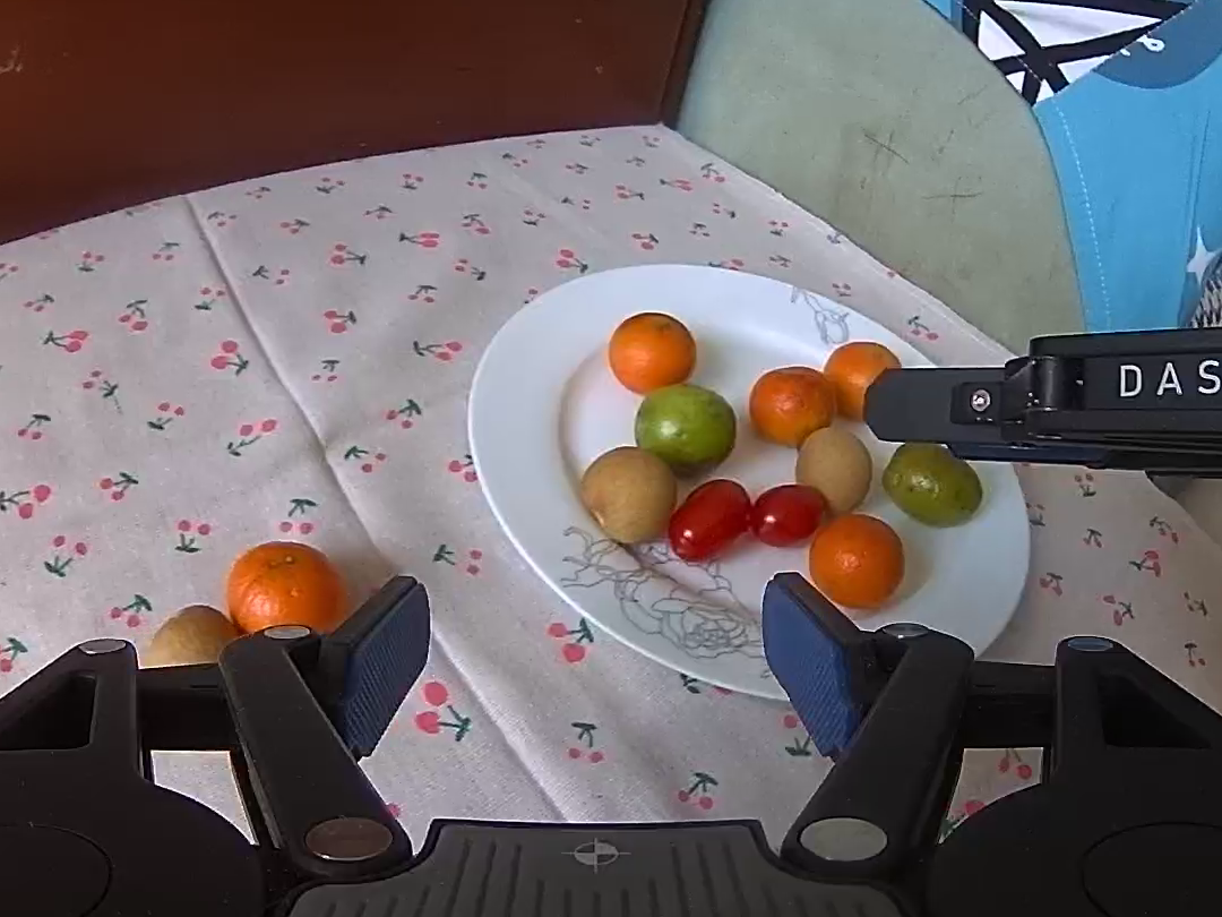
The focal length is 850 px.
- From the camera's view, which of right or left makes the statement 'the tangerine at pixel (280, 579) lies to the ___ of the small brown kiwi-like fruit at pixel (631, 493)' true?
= left
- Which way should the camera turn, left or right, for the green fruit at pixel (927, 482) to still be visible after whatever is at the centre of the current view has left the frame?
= right
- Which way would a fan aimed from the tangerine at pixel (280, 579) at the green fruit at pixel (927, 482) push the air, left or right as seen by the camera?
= right
